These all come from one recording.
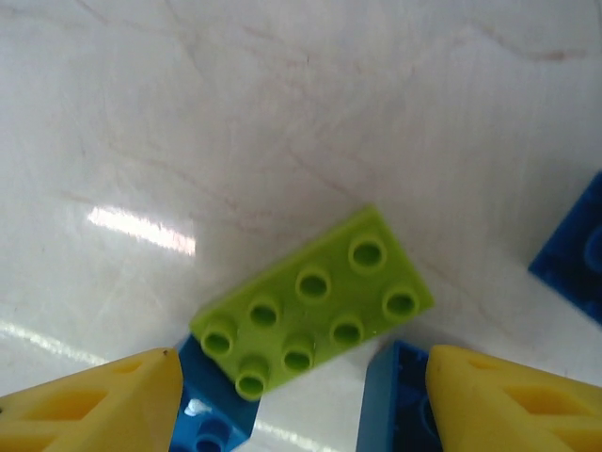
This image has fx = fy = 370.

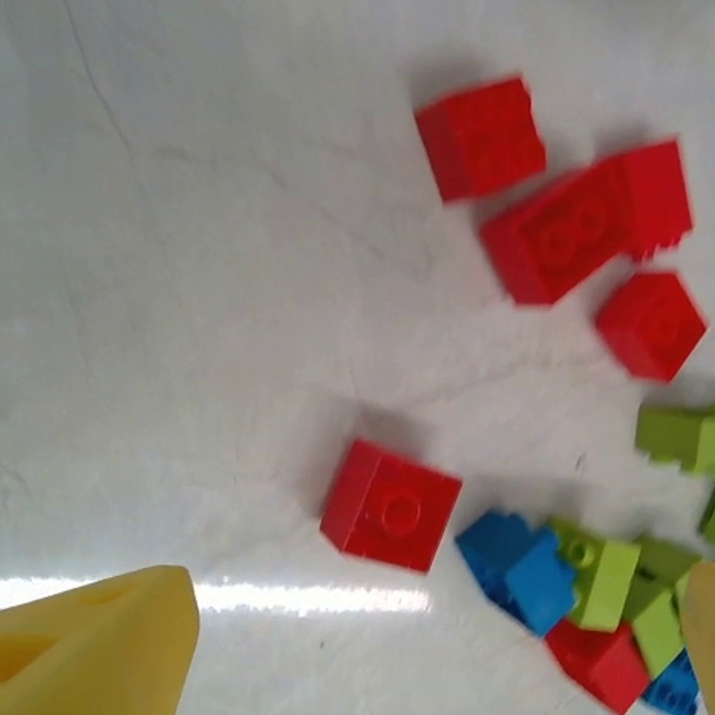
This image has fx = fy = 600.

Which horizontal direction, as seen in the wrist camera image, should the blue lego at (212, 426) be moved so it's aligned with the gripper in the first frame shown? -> right
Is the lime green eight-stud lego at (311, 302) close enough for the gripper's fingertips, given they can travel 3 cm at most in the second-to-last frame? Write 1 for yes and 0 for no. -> 1
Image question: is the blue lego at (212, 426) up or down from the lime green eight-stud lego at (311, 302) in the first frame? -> down
